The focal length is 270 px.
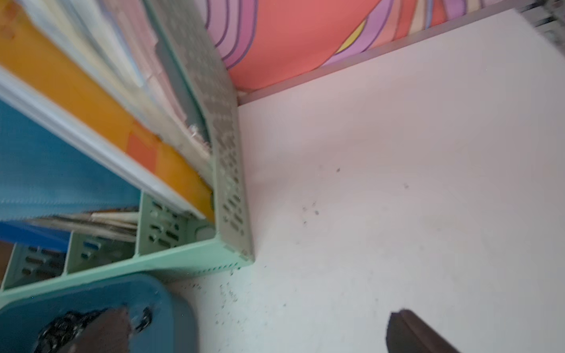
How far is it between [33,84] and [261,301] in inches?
9.70

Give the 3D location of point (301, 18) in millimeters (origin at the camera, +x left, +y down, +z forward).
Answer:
(-24, -198, 360)

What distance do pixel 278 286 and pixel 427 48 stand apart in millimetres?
350

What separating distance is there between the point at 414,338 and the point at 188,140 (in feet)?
0.663

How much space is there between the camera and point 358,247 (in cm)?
28.2

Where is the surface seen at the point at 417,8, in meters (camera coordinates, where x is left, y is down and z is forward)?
(-0.185, -0.216, 0.382)

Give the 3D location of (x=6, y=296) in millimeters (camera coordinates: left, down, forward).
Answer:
(280, 114, 252)

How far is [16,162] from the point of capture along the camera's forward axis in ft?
0.562

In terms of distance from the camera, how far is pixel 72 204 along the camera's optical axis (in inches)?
8.33

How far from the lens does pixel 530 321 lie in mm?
231

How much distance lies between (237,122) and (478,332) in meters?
0.331

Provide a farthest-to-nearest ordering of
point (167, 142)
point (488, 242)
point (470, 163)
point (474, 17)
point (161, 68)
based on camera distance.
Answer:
point (474, 17), point (470, 163), point (488, 242), point (167, 142), point (161, 68)

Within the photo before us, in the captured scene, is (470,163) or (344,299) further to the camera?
(470,163)

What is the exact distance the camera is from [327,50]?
0.404 metres

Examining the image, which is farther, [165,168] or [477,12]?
[477,12]

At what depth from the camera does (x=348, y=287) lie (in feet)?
0.877

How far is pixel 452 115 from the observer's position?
32.5cm

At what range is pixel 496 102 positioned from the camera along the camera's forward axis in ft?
1.051

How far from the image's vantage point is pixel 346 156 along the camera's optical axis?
0.330 metres

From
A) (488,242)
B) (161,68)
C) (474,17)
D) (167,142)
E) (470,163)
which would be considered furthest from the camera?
(474,17)

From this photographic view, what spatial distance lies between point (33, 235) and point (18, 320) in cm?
9.6

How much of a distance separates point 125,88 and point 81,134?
1.57 inches

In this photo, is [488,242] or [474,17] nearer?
[488,242]
